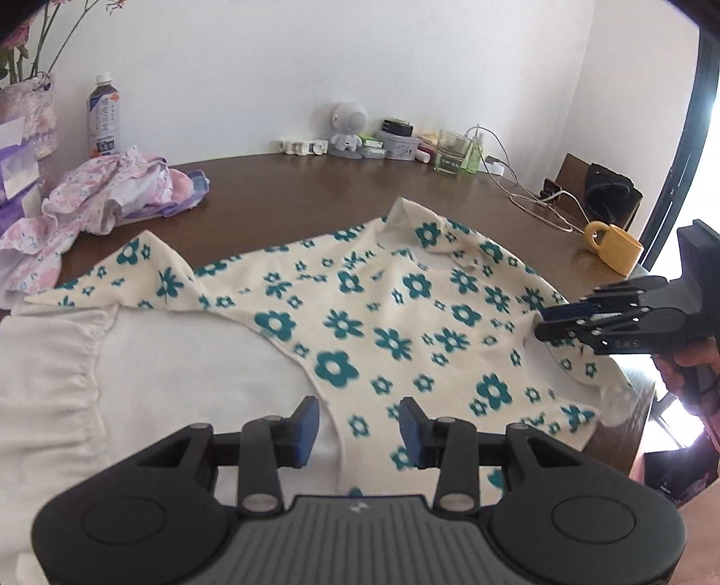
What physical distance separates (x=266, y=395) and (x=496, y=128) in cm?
124.6

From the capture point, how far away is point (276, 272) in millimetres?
287

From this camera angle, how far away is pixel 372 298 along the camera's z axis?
11.45 inches

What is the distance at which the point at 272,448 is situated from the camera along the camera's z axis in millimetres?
83

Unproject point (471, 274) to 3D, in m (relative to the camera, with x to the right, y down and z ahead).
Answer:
(0.124, -0.056, 0.351)

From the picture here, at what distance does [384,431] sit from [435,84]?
0.959 m

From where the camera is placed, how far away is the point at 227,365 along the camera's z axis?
212 mm

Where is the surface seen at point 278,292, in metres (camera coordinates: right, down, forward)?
(-0.066, -0.028, 0.270)

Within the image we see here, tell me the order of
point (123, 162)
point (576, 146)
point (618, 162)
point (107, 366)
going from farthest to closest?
point (576, 146) → point (618, 162) → point (123, 162) → point (107, 366)

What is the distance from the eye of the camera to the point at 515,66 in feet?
2.715

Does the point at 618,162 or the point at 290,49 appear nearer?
the point at 290,49

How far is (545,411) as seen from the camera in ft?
0.752

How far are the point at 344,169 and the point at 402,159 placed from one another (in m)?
0.248

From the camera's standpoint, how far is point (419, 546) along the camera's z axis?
48mm

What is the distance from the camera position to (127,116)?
0.413m

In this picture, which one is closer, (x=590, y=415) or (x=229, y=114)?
(x=590, y=415)

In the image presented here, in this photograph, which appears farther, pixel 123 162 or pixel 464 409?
pixel 123 162

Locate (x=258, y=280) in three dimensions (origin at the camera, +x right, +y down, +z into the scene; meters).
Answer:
(-0.085, -0.038, 0.273)

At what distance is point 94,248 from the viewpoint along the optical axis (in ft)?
0.945

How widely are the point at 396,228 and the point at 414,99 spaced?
0.657m

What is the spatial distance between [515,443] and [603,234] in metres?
0.744

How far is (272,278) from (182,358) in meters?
0.109

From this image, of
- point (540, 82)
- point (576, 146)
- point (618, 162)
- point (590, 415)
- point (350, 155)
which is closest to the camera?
point (590, 415)
